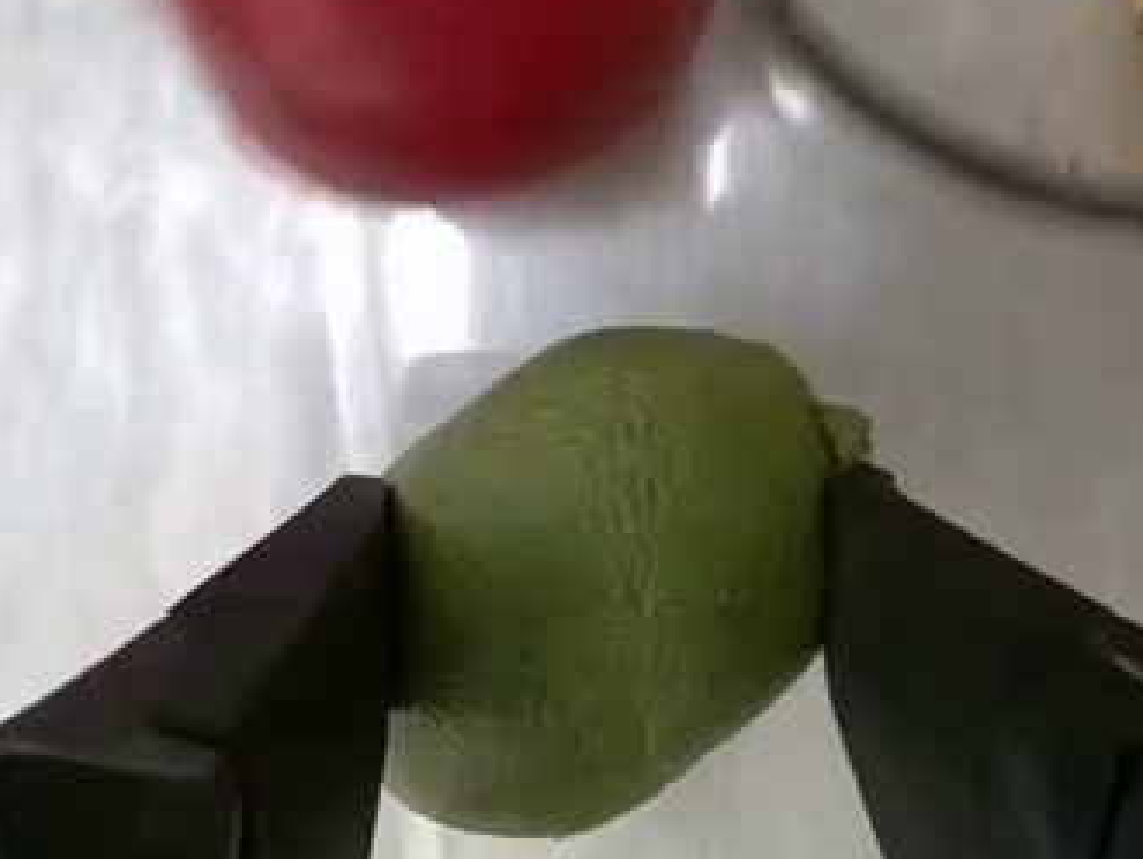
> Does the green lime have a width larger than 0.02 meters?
yes
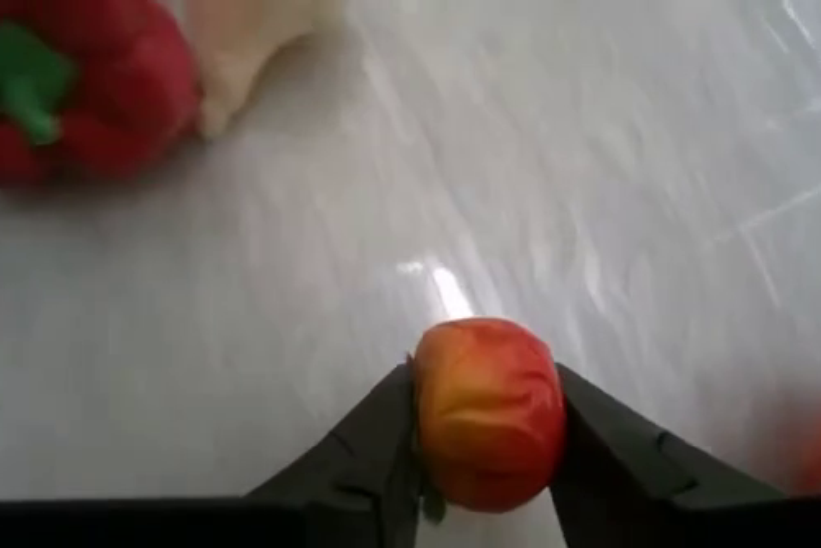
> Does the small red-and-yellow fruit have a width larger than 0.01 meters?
yes
